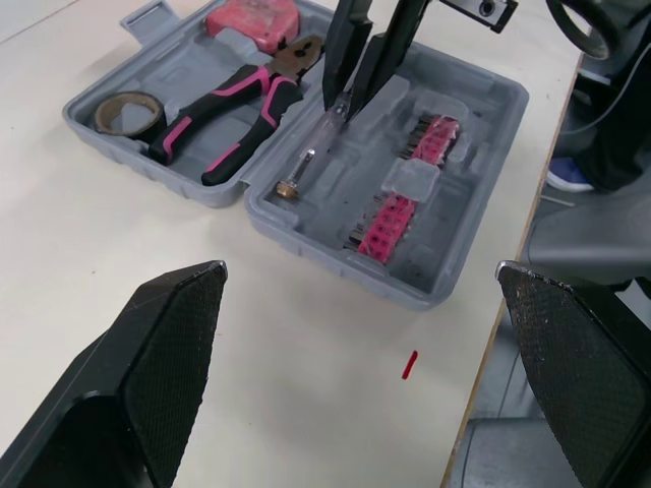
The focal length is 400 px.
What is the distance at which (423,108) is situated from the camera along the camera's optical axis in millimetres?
274

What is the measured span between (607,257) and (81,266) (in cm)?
44.0

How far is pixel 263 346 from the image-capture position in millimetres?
194

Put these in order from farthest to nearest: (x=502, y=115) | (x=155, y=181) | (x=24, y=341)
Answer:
(x=502, y=115), (x=155, y=181), (x=24, y=341)

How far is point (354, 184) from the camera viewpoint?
0.243m

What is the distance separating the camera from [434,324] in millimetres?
211

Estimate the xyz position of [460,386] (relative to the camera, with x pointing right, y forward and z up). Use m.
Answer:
(0.066, 0.197, -0.071)

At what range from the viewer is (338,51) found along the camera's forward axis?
20.8cm

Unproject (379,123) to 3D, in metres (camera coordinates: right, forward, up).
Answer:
(0.035, 0.265, 0.079)

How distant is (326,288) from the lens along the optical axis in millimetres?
213

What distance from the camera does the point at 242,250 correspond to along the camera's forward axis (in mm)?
219

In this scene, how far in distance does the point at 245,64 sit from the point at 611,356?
0.286m

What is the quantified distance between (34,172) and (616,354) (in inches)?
11.01

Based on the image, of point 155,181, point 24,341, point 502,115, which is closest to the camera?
point 24,341

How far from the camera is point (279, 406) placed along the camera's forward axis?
18.2 centimetres

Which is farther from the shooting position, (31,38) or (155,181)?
(31,38)

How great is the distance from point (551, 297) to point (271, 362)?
0.457 ft

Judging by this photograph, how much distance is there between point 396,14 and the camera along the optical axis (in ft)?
0.635

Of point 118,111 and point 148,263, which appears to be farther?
point 118,111

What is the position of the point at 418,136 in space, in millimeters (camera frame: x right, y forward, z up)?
(60, 263, 70)

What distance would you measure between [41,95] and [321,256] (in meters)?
0.224

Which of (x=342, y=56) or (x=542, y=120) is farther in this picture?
(x=542, y=120)

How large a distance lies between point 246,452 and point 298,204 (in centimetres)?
12.7
